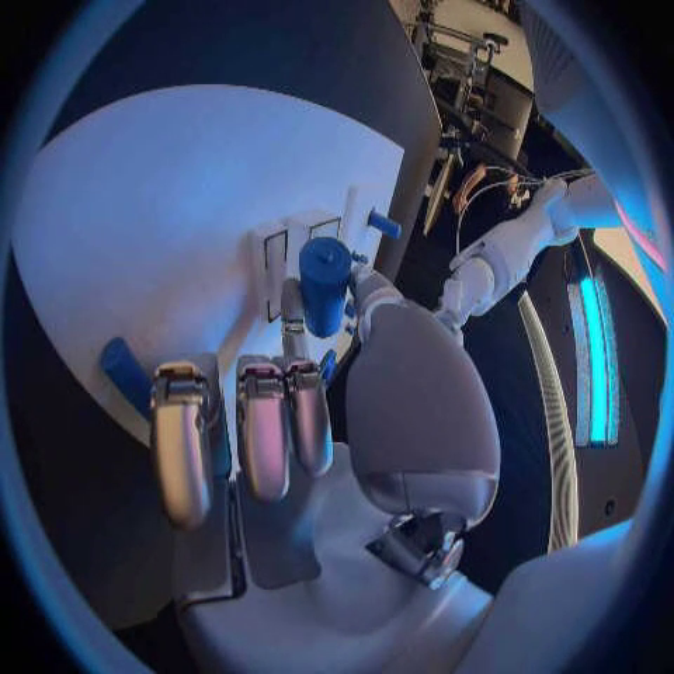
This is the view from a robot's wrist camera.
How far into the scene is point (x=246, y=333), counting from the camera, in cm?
Roughly 13.5 cm.
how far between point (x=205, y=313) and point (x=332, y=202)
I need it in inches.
~4.9 in
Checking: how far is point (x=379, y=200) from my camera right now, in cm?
Depth: 23.4 cm.
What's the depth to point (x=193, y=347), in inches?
3.8 in, roughly.
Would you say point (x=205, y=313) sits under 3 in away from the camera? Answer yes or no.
no
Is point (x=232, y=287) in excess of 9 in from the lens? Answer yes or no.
no
